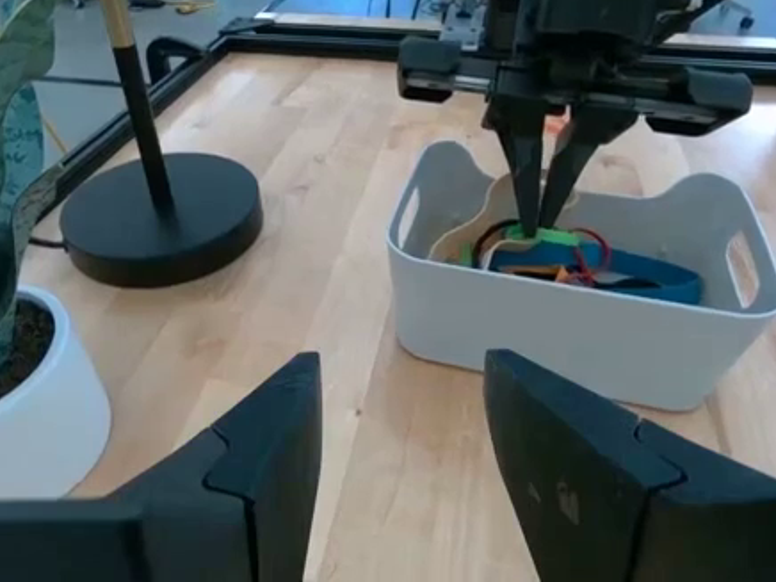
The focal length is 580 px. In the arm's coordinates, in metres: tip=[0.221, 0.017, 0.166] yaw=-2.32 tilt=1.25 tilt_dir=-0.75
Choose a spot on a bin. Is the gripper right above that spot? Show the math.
Bin: at (575, 305)
Spot straight below the gripper: below the picture
Error right in the picture: about 0.103 m
Error up in the picture: about 0.137 m
Picture right, in the arm's axes = (cos(yaw), sin(yaw)) = (cos(-2.32), sin(-2.32)) = (-0.681, -0.732)
Picture up, in the arm's axes = (-sin(yaw), cos(yaw)) = (0.732, -0.681)
Move = error right * picture right + error up * picture up = 0.103 * (-0.681, -0.732) + 0.137 * (0.732, -0.681) = (0.030, -0.169) m
Goal = tip + move = (0.221, 0.017) + (0.030, -0.169) = (0.251, -0.152) m
Length of the move = sqrt(0.030^2 + (-0.169)^2) = 0.172 m
Lined up (within 0.02 m)? 0.172 >= 0.02, so no
